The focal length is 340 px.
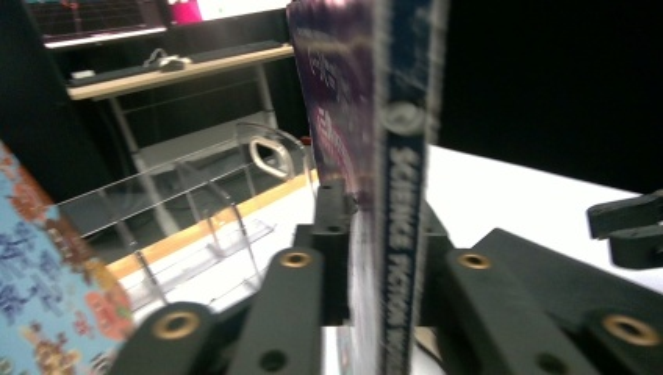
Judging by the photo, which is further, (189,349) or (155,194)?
(155,194)

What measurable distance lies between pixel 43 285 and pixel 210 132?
5.841ft

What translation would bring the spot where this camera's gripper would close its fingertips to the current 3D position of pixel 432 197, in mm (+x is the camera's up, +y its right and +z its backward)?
(-6, 130, -360)

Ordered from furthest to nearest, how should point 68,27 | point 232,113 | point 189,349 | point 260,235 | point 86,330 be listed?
point 232,113 > point 68,27 > point 260,235 > point 86,330 > point 189,349

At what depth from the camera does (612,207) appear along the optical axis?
9.19 inches

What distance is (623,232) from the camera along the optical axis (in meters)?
0.203

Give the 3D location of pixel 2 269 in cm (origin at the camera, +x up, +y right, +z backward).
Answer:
(-4.4, -17.9, -18.3)

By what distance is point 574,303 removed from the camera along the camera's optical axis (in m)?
0.253

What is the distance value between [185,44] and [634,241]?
6.474 feet

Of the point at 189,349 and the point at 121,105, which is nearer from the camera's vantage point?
the point at 189,349

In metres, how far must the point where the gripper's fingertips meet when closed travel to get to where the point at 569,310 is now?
0.230

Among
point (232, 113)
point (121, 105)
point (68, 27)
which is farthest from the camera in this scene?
point (232, 113)

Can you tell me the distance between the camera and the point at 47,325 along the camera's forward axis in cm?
19.4

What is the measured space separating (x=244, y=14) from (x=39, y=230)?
1868 millimetres

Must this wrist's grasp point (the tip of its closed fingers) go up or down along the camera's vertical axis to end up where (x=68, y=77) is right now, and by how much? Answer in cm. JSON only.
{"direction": "up", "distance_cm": 48.3}

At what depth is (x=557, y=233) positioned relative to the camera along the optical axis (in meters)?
0.377

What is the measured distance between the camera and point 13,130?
134.7cm

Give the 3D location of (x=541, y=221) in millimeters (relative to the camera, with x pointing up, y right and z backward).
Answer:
(-39, 249, -400)

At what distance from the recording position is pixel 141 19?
1514mm

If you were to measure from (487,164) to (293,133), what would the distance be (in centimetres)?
204.2

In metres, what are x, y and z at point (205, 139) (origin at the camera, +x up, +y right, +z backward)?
(0.268, -0.699, -1.870)

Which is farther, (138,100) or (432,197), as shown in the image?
(138,100)

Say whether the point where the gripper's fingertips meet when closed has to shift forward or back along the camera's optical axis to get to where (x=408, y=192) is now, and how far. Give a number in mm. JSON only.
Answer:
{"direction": "back", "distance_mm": 61}

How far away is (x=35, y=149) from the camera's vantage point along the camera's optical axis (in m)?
1.377

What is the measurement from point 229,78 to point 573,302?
6.463ft

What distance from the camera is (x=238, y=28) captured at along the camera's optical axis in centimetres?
190.7

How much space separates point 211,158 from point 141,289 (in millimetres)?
166
